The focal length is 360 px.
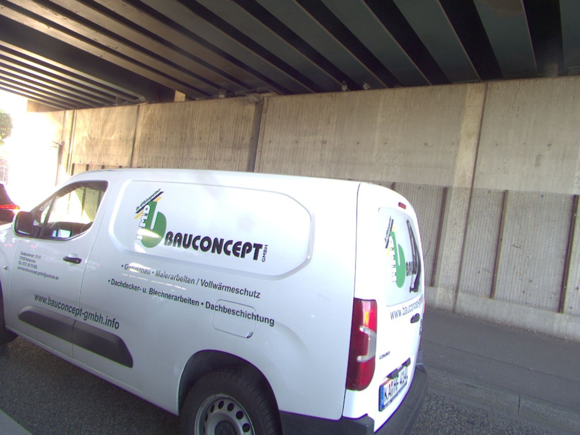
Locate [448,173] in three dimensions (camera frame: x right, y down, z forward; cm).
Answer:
(325, -88, 737)

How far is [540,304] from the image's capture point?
640 centimetres

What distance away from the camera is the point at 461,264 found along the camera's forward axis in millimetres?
7146

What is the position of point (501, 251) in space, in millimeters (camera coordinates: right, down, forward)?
(3980, 623, 6754)

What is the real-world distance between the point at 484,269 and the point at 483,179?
169 centimetres

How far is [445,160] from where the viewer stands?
24.4ft

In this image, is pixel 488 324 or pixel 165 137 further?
pixel 165 137

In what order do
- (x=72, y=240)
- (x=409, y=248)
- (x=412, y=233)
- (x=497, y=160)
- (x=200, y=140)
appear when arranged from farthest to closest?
(x=200, y=140) > (x=497, y=160) > (x=72, y=240) > (x=412, y=233) > (x=409, y=248)

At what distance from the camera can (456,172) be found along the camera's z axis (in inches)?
288

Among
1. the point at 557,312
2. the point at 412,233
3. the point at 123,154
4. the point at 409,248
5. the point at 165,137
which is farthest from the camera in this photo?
the point at 123,154

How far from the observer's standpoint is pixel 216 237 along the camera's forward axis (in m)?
2.21

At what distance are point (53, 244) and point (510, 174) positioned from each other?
7.32 metres

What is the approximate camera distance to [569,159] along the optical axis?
6394mm

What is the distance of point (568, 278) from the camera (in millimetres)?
6197

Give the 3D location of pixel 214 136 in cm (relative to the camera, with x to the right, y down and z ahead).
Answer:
(-227, -235, 1077)

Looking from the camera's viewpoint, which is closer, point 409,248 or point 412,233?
point 409,248

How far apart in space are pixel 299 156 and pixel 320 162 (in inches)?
24.5

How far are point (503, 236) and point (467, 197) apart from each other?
983mm

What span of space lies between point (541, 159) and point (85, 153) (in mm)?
15039

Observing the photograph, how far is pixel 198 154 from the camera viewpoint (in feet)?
36.2

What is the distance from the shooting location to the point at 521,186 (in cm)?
671

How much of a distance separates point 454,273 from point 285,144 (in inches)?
199

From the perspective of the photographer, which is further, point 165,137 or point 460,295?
point 165,137
